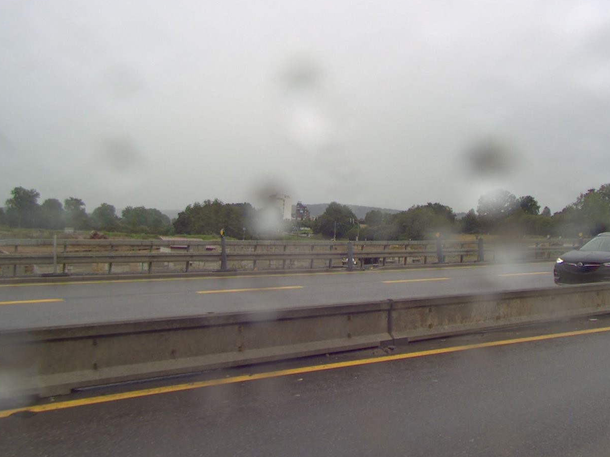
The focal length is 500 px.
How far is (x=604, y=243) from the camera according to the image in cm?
1119

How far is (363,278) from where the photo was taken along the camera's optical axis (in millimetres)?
14640

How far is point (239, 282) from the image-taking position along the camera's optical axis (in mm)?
13168

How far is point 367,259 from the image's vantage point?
23.5 metres

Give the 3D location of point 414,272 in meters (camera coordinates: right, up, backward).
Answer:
(3.84, -1.49, -17.45)

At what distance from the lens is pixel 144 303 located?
30.6 ft

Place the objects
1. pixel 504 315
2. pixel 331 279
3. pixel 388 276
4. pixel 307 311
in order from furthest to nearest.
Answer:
1. pixel 388 276
2. pixel 331 279
3. pixel 504 315
4. pixel 307 311

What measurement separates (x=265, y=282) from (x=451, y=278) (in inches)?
226

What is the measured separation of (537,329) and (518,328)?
32cm

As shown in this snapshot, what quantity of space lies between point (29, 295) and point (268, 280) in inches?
231

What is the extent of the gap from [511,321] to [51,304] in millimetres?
8132

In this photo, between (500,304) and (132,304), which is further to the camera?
(132,304)

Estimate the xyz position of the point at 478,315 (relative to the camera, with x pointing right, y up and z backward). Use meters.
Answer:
(2.65, -1.28, -7.62)

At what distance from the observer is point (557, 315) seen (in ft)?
28.4

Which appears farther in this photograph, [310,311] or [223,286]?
[223,286]

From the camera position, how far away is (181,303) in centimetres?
946

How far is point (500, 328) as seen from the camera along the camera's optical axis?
770cm

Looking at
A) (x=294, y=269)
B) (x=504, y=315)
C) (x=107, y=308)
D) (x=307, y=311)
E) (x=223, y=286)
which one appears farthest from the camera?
(x=294, y=269)

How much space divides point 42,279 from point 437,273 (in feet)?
39.7

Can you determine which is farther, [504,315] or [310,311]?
[504,315]

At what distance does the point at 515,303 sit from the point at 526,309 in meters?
0.22

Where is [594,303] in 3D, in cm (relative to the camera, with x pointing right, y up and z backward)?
(545, -136, -939)

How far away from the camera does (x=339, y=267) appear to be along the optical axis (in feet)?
62.3
